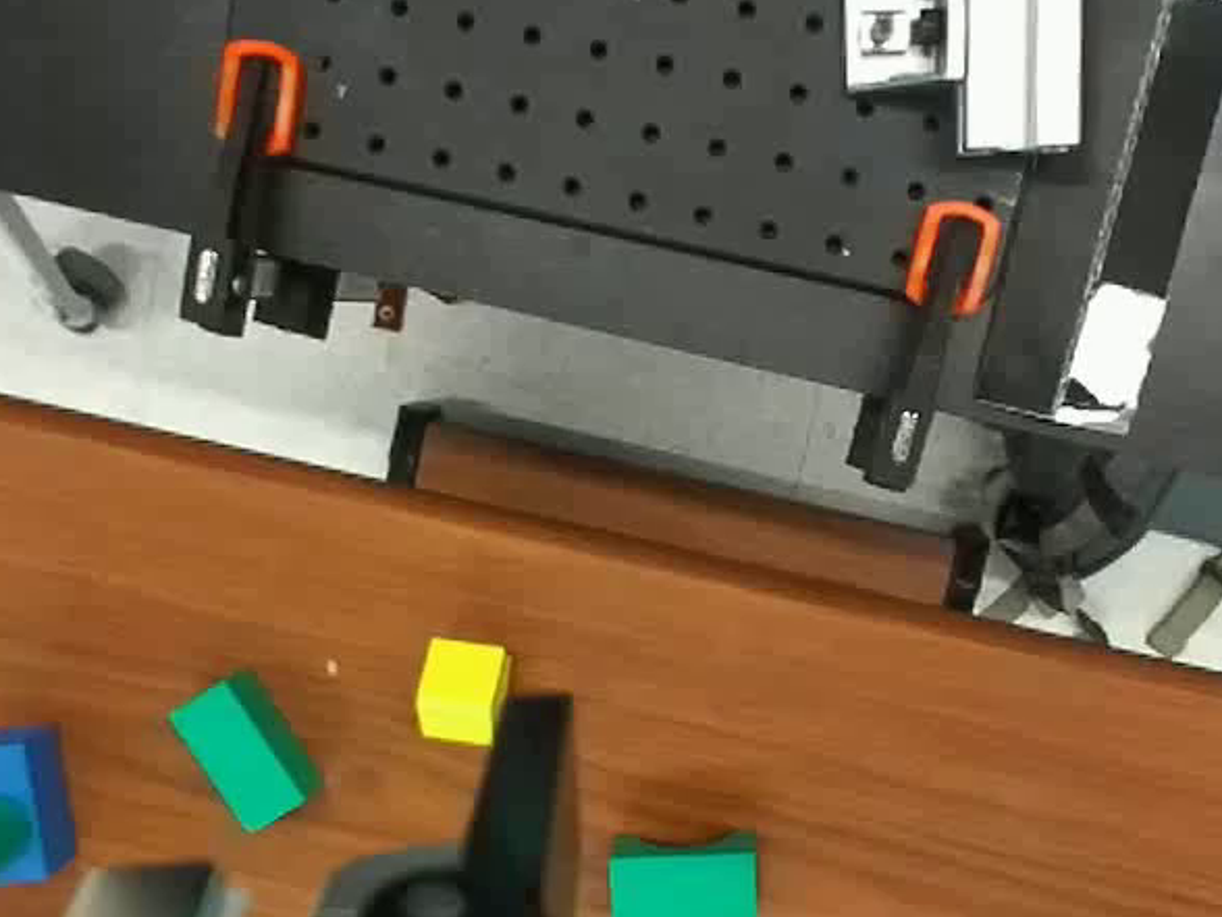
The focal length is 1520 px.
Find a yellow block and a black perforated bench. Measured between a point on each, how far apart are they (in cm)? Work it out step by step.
Yellow block: at (462, 693), depth ~ 59.9 cm
Black perforated bench: at (572, 96), depth ~ 57.2 cm
Gap across the image ~ 23.1 cm
Depth gap = 59.9 - 57.2 = 2.7 cm
Distance = sqrt(gap across the image**2 + depth gap**2) = sqrt(23.1**2 + 2.7**2) = 23.3 cm
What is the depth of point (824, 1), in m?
0.555
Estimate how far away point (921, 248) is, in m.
0.553
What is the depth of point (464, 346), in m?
1.353
